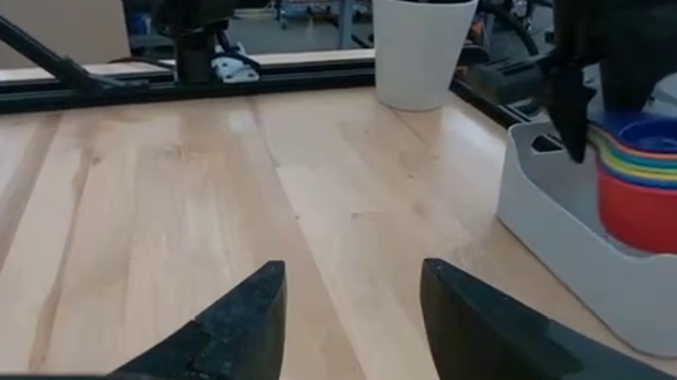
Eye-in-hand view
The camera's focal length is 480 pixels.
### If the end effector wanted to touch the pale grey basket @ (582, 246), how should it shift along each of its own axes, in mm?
179 millimeters to the right, 89 millimeters down, 199 millimeters forward.

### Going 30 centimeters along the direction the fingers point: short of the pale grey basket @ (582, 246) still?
No.

